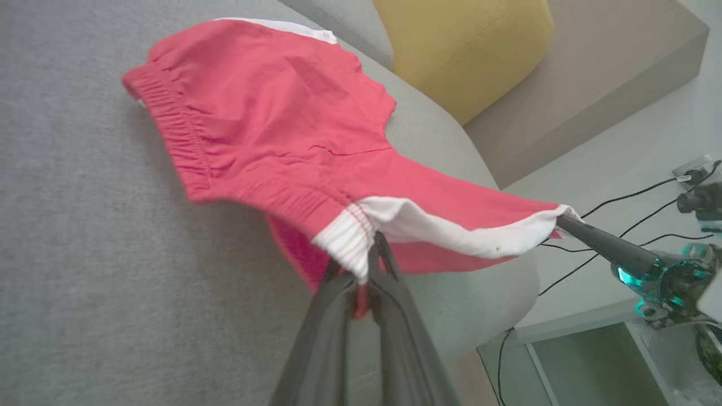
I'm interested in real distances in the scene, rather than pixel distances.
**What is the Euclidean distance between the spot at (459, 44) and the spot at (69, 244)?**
0.818 m.

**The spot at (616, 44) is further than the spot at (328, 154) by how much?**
0.449 m.

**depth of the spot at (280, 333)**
0.171 m.

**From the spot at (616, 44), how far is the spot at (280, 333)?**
1.036 m.

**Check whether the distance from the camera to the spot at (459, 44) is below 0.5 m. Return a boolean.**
False

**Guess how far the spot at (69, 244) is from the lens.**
0.119 m.

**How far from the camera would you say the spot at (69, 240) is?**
0.119 m.

